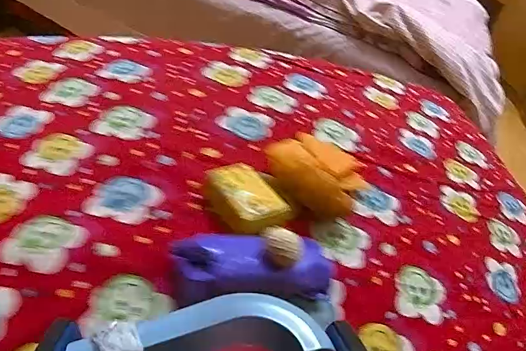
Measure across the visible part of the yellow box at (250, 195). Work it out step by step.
Actual span ≈ 3.5 cm
Edges: (221, 221), (268, 179)
Span in the image = √((268 - 221)² + (221 - 179)²) = 63 px
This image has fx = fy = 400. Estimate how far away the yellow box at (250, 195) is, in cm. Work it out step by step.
Distance from the camera = focal length · actual span / span in the image = 400 · 3.5 / 63 = 22.2 cm
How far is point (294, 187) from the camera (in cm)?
22.1
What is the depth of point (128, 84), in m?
0.297
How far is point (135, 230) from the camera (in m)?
0.202
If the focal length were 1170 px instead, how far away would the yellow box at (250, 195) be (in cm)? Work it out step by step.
Distance from the camera = focal length · actual span / span in the image = 1170 · 3.5 / 63 = 65.0 cm
